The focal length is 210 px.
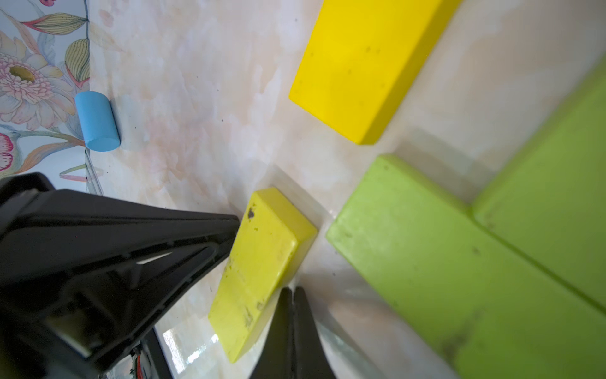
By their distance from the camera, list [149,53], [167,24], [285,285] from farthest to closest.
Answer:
[149,53] → [167,24] → [285,285]

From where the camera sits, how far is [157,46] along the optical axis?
0.525 ft

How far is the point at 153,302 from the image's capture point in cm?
9.4

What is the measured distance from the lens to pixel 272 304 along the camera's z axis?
9.5 cm

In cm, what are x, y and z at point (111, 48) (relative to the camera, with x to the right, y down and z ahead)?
(-20.1, -13.6, 22.9)

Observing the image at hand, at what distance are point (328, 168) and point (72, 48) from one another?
46.7 cm

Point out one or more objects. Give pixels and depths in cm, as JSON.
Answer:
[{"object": "blue cylinder", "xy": [97, 122], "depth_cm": 22.9}]

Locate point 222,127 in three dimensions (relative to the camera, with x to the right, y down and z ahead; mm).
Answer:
(-41, -29, 119)

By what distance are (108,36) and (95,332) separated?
0.283 metres

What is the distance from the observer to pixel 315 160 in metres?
0.083

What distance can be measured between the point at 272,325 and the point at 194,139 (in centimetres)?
11.5

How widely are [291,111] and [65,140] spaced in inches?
20.53

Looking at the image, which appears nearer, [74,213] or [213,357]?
[74,213]

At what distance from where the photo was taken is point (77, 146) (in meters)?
0.404

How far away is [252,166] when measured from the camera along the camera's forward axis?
0.350 feet

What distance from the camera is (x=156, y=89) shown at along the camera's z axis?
16.9 cm

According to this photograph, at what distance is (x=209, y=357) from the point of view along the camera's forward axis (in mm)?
161

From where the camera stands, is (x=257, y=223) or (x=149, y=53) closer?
(x=257, y=223)
